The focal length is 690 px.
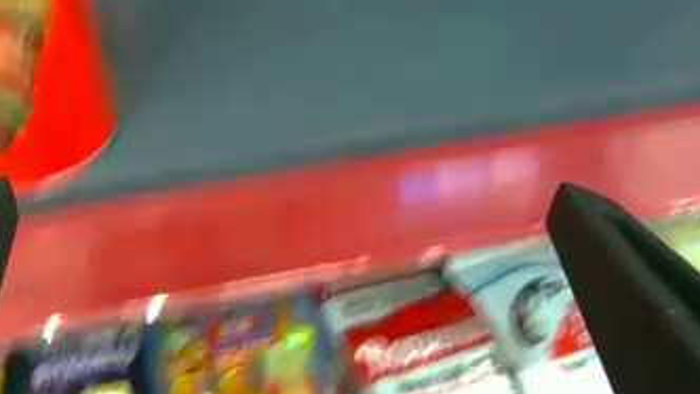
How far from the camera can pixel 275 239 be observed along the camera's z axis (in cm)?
22.8

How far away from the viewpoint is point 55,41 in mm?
186

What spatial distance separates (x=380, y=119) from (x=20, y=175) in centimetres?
12.0

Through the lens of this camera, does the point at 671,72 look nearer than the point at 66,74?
No

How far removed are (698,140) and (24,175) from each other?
230 millimetres

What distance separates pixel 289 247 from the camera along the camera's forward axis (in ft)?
0.756

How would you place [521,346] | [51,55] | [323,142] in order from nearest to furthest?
[51,55] < [323,142] < [521,346]

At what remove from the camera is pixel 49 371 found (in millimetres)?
581

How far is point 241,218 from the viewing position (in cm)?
22.3

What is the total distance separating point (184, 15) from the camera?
0.940ft

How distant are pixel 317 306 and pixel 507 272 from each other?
0.174 meters

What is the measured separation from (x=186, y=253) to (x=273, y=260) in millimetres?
29

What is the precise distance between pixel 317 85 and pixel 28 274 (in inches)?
4.75

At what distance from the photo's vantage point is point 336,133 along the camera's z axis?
0.236 meters

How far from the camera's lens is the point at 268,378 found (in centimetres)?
58.0

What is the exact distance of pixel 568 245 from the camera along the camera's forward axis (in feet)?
0.417

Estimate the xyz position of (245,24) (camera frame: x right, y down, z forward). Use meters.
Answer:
(-0.043, -0.070, 0.283)

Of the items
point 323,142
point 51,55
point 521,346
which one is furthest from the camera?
point 521,346

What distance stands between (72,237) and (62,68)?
5.3 cm

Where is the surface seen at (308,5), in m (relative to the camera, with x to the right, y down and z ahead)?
(-0.018, -0.080, 0.295)

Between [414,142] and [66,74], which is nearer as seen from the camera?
[66,74]

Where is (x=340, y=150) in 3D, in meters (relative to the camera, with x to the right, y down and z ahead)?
(-0.004, -0.015, 0.233)
